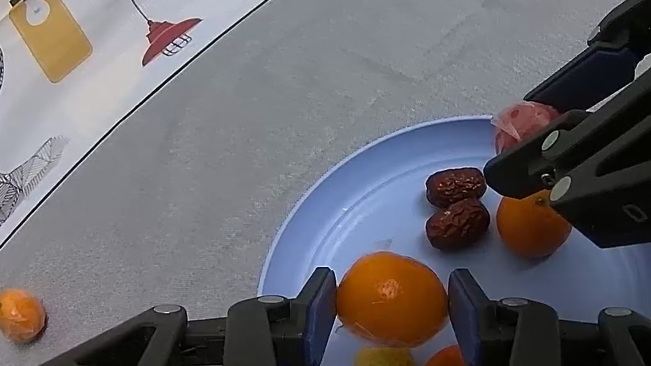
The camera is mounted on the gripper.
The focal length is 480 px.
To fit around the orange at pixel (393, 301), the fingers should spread 35 mm.
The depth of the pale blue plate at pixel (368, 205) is 263 mm.
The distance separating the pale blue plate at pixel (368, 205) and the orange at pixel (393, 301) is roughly 122 mm.
